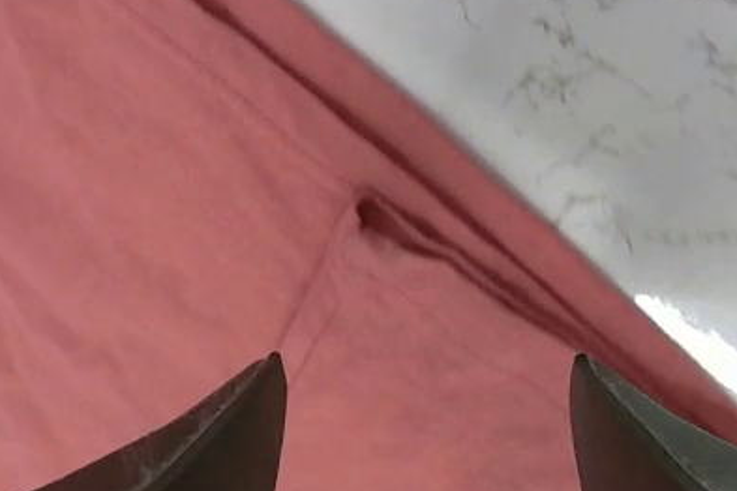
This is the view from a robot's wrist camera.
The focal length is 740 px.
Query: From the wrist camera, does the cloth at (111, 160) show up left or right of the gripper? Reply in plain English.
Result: My answer: left.
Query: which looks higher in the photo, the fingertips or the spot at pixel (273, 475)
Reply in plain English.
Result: The fingertips are higher in the photo.
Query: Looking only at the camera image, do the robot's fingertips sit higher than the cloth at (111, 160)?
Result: No.
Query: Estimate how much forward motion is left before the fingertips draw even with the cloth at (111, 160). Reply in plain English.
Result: 10 cm more.
